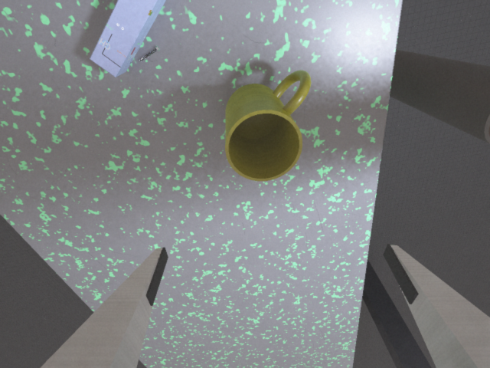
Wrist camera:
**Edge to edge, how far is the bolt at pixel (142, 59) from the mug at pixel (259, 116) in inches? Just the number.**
4

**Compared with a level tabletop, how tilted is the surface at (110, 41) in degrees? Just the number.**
0

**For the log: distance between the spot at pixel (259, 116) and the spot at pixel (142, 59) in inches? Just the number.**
6

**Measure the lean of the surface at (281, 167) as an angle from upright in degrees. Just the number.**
1

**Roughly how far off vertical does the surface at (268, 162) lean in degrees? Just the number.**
0

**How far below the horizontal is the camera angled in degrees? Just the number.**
56

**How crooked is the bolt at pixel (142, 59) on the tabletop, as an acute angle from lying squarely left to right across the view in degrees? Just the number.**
29

